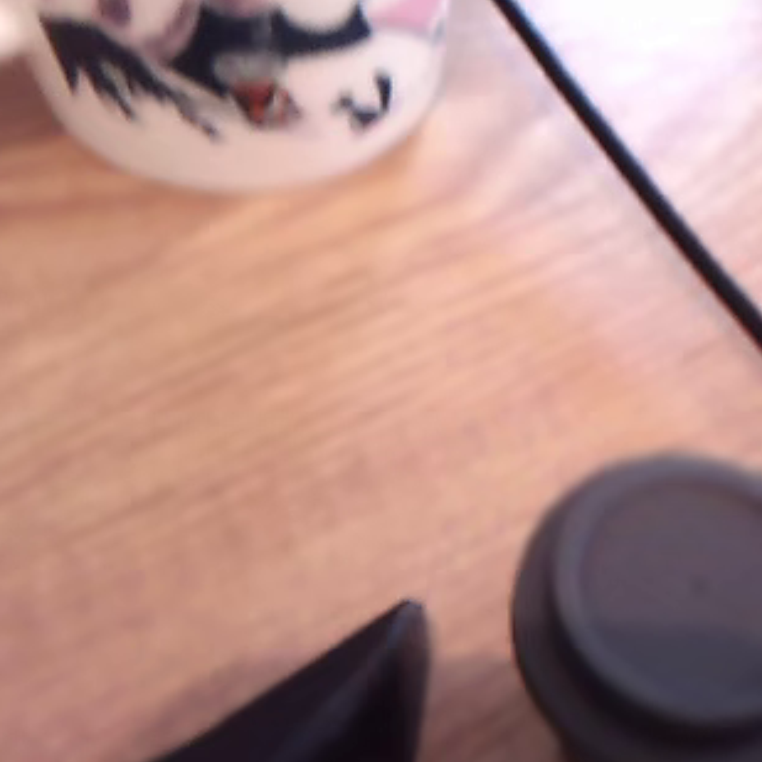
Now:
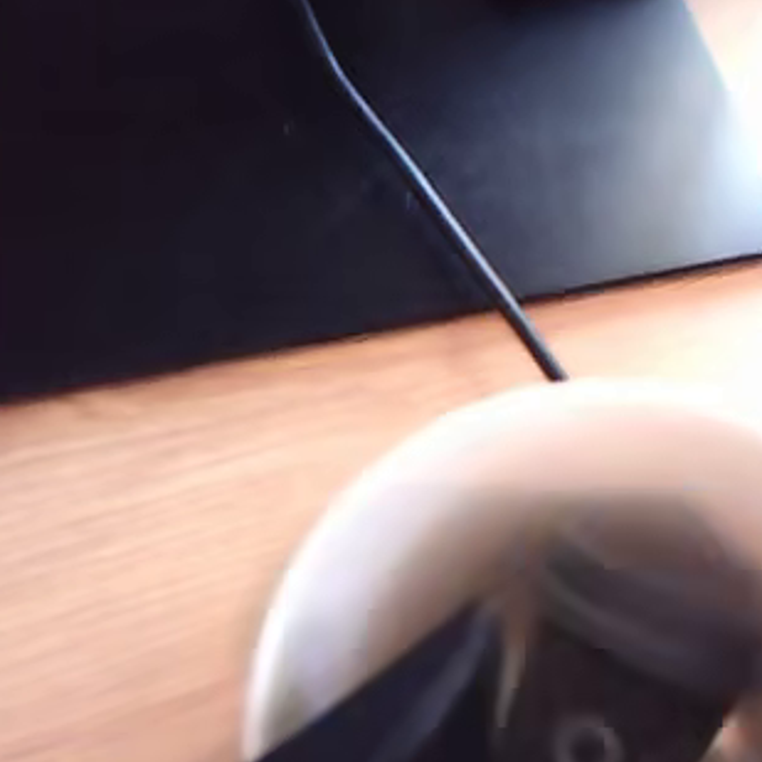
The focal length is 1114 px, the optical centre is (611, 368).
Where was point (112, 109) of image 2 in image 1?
out of view
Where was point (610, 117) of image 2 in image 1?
out of view
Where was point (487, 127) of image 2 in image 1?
out of view
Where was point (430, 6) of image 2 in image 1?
out of view
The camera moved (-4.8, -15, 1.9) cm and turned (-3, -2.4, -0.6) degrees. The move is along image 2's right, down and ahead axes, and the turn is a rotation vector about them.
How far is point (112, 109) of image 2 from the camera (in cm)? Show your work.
In image 1: out of view, so can't triangulate
Estimated depth ≈ 26.5 cm
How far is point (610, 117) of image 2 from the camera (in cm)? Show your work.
In image 1: out of view, so can't triangulate
Estimated depth ≈ 28.2 cm
